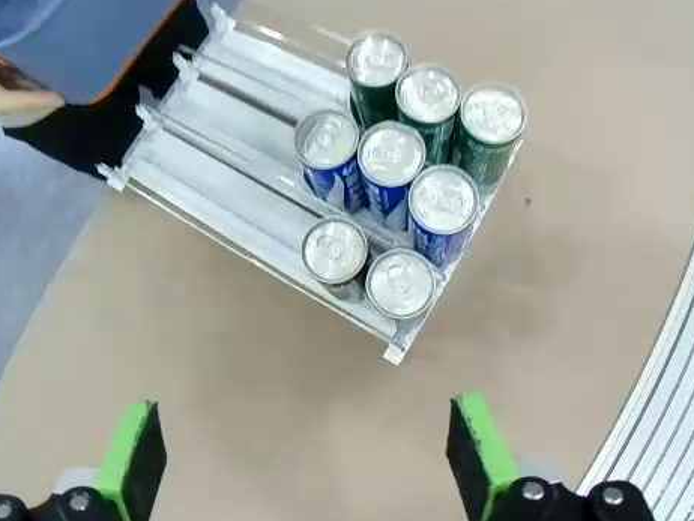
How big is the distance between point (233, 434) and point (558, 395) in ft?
1.057

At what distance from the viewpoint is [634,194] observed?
0.516 metres

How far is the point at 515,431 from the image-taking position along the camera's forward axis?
48.9 cm

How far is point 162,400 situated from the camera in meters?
0.529

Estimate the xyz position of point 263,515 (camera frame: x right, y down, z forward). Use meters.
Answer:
(-0.080, 0.256, 0.497)

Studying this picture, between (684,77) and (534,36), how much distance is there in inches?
7.65

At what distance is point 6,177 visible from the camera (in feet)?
5.341

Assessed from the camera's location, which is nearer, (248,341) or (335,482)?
(335,482)

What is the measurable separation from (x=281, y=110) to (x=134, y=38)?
24.5 cm

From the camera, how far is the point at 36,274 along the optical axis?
5.041 feet

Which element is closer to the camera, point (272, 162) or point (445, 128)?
point (445, 128)

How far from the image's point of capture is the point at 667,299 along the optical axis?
0.493 metres

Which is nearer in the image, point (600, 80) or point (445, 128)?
point (445, 128)

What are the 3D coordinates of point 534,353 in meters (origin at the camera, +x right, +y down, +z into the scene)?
(0.182, 0.091, 0.501)

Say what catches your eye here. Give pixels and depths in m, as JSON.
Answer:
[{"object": "cans", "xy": [391, 158], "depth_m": 0.402}, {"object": "dispenser", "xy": [230, 129], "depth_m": 0.571}]

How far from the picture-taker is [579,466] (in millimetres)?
474

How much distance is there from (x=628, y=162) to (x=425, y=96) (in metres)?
0.269

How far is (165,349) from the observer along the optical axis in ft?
1.768
